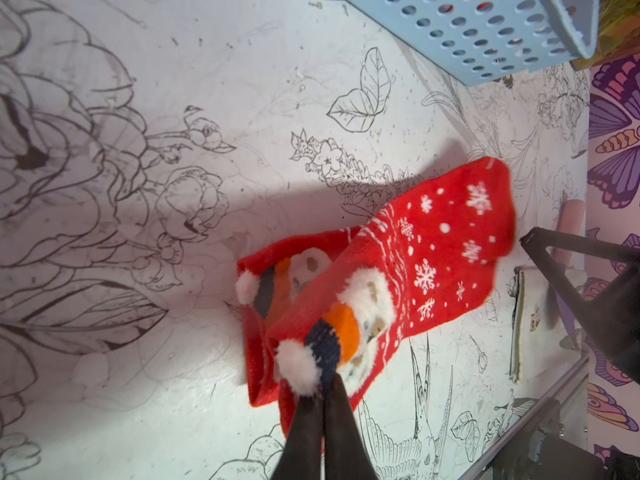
how much farther the surface at (492,114) is than the surface at (73,267): 18 cm
how much farther the surface at (587,23) is than the surface at (151,460): 7 cm
the surface at (433,182) depth: 20 cm
camera-to-surface at (611,307) distance: 17 cm
